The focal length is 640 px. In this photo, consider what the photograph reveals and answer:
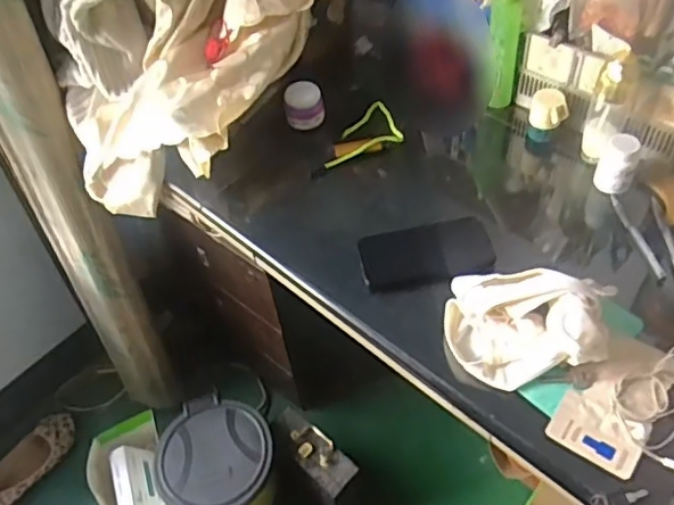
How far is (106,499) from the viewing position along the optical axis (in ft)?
4.21

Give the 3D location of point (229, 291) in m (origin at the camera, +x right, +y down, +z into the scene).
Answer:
(-0.222, 0.081, 1.321)

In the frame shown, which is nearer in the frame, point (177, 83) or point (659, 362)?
point (659, 362)

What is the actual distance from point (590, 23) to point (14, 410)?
156.4 centimetres

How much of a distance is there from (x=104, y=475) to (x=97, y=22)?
2.902 feet

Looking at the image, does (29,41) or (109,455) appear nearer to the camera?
(29,41)

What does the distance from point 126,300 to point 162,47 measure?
575 millimetres

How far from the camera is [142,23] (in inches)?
39.14

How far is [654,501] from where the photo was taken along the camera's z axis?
59.9cm

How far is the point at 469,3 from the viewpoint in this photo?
3.301 feet

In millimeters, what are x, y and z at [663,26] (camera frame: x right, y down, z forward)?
(393, -272, 765)

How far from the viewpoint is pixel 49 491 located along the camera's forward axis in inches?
58.96

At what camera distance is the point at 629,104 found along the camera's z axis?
0.85 metres

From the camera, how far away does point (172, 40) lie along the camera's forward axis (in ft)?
3.06

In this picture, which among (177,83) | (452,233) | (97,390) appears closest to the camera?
(452,233)

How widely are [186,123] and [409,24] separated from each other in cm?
42.5

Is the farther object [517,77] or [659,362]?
[517,77]

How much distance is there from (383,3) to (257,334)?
0.70 m

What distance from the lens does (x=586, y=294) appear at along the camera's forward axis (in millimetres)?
667

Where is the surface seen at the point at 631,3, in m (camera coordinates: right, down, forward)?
(0.348, -0.294, 0.752)

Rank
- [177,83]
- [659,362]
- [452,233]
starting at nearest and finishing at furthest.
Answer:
[659,362], [452,233], [177,83]

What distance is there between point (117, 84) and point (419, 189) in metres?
0.56

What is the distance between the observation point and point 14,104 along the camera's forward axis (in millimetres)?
1013
